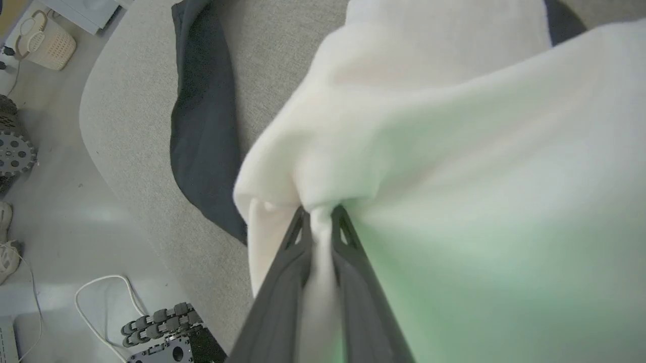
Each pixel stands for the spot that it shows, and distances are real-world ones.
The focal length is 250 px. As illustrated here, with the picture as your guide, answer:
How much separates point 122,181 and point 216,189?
0.612 ft

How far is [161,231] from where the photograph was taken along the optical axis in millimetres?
240

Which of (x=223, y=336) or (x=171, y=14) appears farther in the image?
(x=171, y=14)

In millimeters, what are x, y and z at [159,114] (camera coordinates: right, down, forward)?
(-168, -68, 253)

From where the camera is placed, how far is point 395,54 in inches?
5.22

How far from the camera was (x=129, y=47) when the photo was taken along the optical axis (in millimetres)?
312

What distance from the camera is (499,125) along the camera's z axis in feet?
0.382

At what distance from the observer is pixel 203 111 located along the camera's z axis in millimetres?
198

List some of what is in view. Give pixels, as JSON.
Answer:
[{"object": "loose white cable", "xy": [77, 308]}, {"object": "pale floor", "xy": [76, 217]}, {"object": "pale basket", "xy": [48, 42]}]

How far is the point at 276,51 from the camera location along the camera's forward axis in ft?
0.676

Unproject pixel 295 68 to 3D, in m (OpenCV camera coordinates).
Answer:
(-0.020, -0.087, 0.193)

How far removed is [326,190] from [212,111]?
141 mm

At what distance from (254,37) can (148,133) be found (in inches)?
5.97

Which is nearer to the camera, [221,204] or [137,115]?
[221,204]

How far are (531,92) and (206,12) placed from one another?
0.251 metres

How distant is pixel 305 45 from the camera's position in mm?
197

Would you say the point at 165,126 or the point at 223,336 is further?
the point at 165,126

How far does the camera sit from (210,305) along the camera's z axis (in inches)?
7.97
